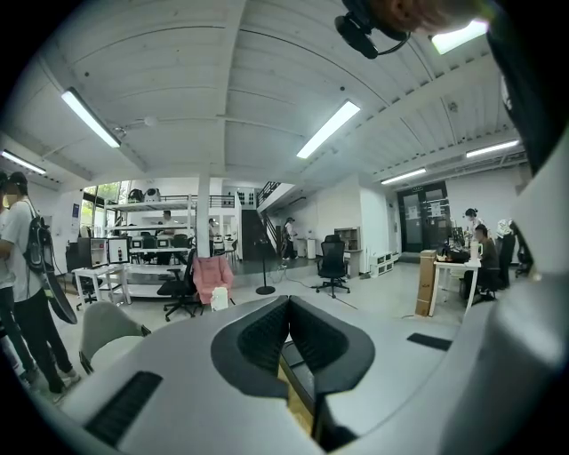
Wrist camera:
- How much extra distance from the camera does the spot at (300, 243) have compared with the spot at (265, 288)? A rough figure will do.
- 7 feet
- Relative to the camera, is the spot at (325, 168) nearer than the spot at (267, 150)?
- no
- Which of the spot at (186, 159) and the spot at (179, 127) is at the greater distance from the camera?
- the spot at (186, 159)
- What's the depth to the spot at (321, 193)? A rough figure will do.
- 15 feet
